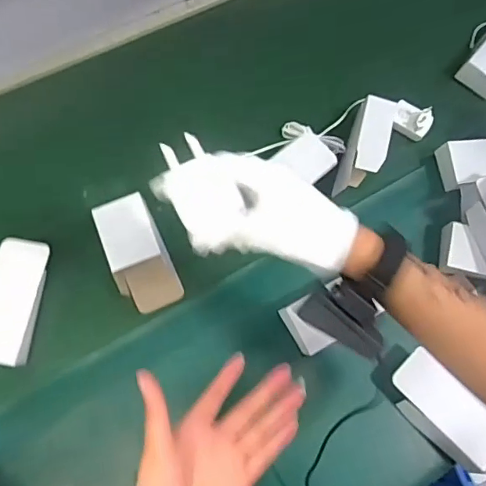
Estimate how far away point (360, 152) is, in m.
0.693
